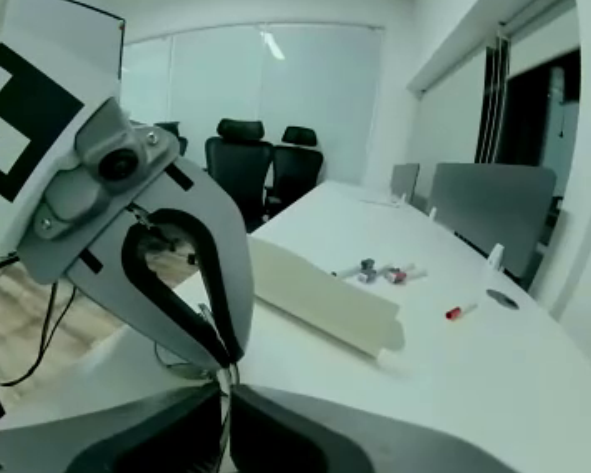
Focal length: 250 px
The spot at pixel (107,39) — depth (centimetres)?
102.4 cm.
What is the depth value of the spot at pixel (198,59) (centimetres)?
252.5 cm.
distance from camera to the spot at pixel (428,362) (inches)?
8.8 in.
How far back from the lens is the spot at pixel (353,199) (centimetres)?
133.7 cm.
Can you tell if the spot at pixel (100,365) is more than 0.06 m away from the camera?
Yes.
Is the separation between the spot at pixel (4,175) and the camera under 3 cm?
No.
